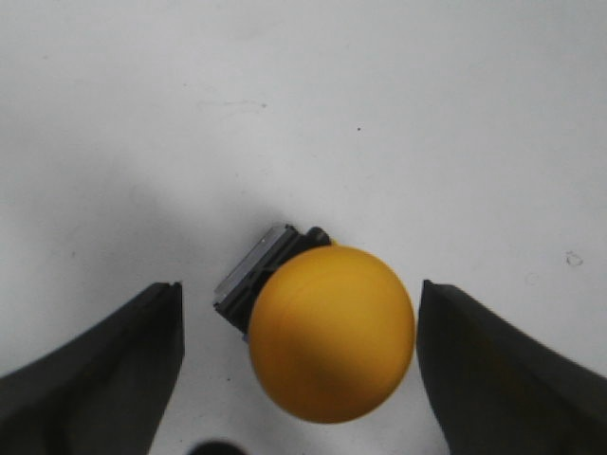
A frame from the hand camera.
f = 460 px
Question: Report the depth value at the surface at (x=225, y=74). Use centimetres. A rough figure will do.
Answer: about 17cm

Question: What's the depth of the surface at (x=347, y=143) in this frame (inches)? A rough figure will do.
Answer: about 7in

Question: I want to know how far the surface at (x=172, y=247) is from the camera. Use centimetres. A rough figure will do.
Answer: about 17cm

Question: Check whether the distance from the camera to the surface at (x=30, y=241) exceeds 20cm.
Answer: nope

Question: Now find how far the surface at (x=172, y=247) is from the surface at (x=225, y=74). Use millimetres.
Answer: about 66mm

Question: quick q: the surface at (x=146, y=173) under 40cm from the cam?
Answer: yep

